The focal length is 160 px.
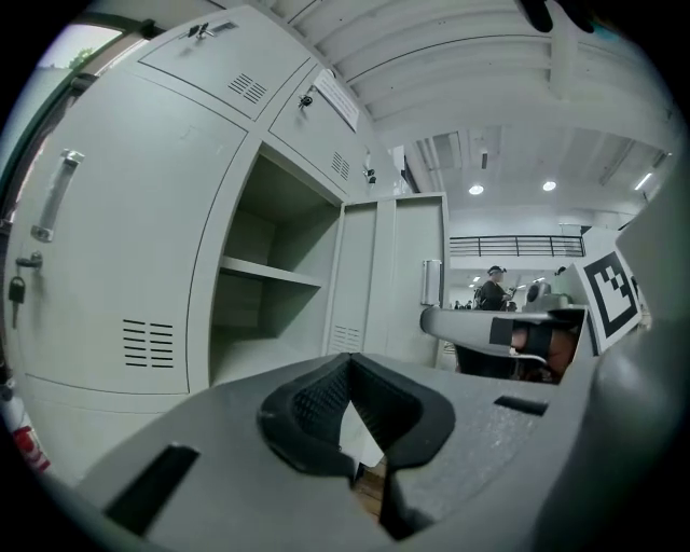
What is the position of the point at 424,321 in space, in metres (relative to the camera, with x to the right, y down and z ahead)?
(0.066, 0.040, 0.127)

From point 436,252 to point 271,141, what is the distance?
0.387 meters

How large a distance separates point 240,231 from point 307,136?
0.425 meters

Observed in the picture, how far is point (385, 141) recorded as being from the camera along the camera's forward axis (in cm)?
132.7

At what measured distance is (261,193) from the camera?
16.79 inches

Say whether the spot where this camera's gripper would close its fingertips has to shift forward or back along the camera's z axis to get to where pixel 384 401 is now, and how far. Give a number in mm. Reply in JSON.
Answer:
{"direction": "back", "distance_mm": 39}

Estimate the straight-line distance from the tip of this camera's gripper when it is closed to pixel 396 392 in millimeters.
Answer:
47

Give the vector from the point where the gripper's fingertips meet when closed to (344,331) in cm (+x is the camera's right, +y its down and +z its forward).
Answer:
(-1.1, 8.0, 26.0)

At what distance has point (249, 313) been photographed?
591 millimetres

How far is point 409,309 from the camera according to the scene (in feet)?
1.027

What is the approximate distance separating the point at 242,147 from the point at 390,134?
1.643m

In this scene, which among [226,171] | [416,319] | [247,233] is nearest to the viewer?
[226,171]

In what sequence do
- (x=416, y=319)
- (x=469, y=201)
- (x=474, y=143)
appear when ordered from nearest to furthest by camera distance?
(x=416, y=319), (x=474, y=143), (x=469, y=201)

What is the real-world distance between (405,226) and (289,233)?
16.51 inches

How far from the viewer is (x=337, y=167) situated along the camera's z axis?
39.2 centimetres

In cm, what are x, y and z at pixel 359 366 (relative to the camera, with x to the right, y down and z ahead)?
(0.8, 5.6, 9.2)

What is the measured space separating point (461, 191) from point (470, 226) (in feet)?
4.544

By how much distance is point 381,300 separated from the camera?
0.332 m

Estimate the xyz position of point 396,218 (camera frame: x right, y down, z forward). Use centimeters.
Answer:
(11.5, -13.0, 35.3)

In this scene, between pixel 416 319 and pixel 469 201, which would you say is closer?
pixel 416 319

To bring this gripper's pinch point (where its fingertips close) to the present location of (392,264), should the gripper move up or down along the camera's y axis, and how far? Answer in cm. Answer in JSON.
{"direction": "up", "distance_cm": 7.5}

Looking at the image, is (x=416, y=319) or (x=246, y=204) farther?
(x=246, y=204)

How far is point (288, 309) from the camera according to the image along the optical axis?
50.2cm

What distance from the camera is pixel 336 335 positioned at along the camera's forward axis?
1.240ft

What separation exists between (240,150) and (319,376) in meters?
0.322

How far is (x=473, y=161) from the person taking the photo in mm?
3344
